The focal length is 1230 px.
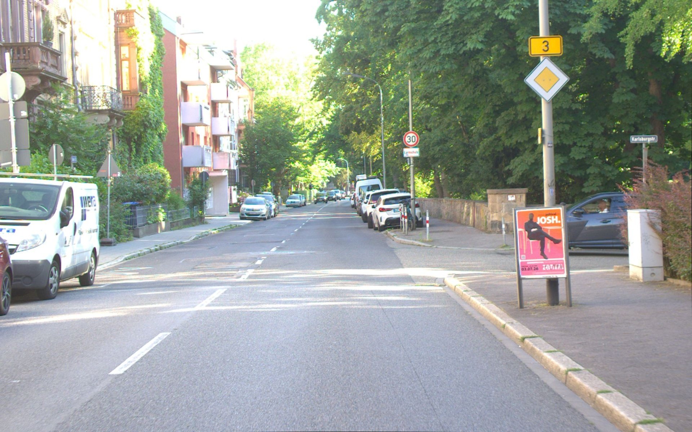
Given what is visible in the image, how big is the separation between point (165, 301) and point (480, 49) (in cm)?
2214

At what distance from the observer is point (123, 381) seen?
33.5 ft

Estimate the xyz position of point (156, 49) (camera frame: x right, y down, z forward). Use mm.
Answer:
(-8777, -7592, 58012)

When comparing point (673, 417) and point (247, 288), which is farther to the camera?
point (247, 288)

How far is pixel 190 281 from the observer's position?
2252 centimetres

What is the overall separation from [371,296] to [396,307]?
1.73 meters

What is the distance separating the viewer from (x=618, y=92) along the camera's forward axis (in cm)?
4305

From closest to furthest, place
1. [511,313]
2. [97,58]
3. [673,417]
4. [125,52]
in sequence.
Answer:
1. [673,417]
2. [511,313]
3. [97,58]
4. [125,52]

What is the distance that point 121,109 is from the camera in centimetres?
4913

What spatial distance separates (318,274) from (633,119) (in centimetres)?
1982

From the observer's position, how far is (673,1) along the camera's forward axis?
98.4 ft

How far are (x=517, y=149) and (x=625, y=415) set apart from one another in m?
41.7

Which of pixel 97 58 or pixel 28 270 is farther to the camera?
pixel 97 58

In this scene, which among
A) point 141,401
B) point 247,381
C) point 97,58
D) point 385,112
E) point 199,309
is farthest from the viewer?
point 385,112

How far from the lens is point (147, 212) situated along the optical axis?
158 feet

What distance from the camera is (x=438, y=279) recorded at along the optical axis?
2286cm

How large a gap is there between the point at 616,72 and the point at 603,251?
411 inches

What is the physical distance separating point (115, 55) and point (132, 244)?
18.3 meters

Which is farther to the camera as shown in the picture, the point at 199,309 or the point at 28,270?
the point at 28,270

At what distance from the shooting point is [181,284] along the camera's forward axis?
21626mm

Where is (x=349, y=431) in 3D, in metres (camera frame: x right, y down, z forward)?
(0.04, 1.43, 8.10)

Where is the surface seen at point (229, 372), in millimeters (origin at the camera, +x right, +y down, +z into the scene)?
(-978, 1376, 10603)

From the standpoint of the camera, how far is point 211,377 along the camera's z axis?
1035cm
